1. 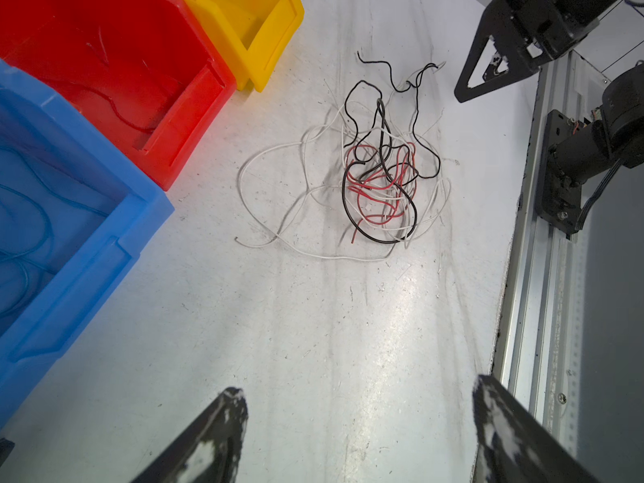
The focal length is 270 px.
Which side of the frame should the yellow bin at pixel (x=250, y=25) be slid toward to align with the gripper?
Right
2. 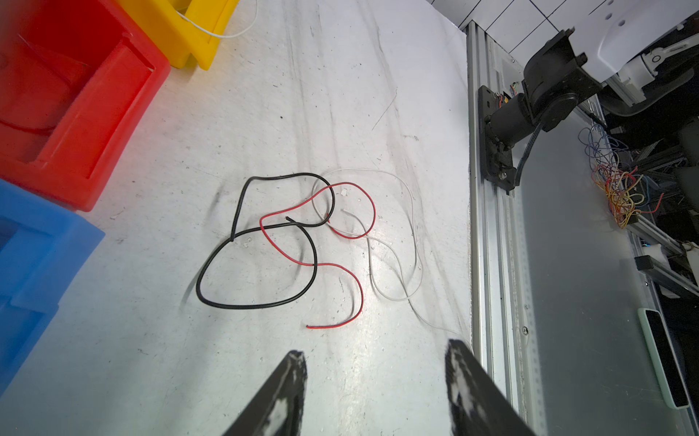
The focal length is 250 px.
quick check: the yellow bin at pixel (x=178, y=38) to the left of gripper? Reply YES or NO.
YES
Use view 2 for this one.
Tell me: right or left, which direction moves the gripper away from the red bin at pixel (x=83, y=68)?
Right
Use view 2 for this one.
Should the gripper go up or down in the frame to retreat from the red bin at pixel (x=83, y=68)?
Down
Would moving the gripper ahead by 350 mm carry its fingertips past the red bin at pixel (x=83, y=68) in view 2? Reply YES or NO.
YES
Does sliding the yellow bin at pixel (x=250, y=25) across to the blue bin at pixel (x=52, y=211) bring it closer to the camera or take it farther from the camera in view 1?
Closer
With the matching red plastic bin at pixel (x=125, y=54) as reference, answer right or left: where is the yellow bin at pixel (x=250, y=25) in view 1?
Right
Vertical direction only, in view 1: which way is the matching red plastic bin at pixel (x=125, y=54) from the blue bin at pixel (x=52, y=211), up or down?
Up
